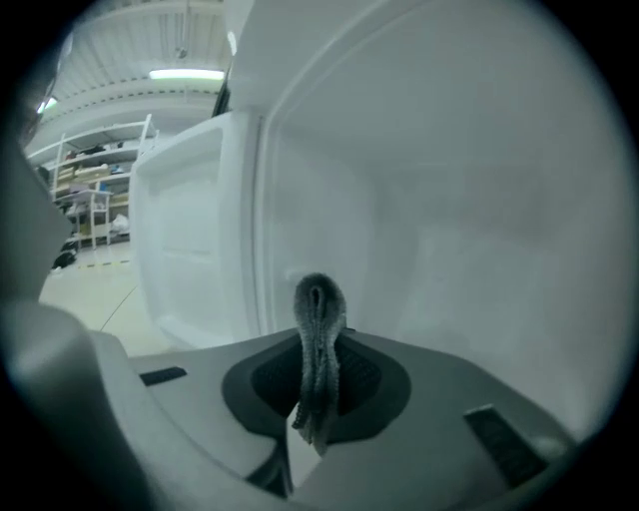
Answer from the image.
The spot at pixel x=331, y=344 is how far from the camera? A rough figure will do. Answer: about 83 mm
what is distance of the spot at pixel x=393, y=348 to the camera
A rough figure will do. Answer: about 68 mm
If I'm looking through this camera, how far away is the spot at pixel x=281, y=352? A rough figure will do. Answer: about 68 mm
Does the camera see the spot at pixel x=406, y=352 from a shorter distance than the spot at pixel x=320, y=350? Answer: yep
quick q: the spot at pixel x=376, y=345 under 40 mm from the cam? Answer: nope
